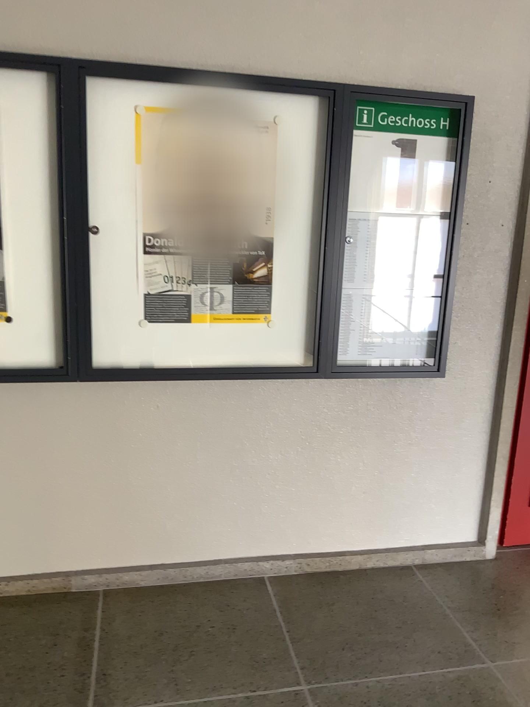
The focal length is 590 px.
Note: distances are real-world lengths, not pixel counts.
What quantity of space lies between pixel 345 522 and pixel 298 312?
0.98m

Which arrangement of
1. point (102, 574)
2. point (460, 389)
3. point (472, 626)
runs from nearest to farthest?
point (472, 626)
point (102, 574)
point (460, 389)

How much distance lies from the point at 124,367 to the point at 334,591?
1.26 meters

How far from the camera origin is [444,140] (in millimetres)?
2354

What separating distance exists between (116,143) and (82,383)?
0.90 metres

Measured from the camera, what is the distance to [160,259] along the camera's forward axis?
2.22 meters

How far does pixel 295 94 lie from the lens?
2.18 meters

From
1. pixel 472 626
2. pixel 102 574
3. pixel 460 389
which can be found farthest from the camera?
pixel 460 389

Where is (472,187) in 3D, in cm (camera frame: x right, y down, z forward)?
(84, -67, 242)

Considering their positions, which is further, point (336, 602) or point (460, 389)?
point (460, 389)

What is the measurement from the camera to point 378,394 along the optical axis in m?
2.54

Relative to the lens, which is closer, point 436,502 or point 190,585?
point 190,585

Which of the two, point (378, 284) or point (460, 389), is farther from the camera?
point (460, 389)

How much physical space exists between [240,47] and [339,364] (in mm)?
1259

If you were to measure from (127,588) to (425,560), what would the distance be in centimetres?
132

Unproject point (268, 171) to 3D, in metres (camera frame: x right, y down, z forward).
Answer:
(0.01, -0.68, 2.24)

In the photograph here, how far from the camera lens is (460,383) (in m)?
2.61

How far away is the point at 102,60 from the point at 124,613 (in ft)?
6.61

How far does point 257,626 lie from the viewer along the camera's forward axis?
7.25 ft

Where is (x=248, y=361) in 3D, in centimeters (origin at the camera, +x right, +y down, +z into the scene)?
(-7, 4, 238)

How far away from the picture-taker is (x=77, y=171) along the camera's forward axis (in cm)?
204

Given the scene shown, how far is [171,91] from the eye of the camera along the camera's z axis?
6.91ft

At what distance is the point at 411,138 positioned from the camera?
2.33m
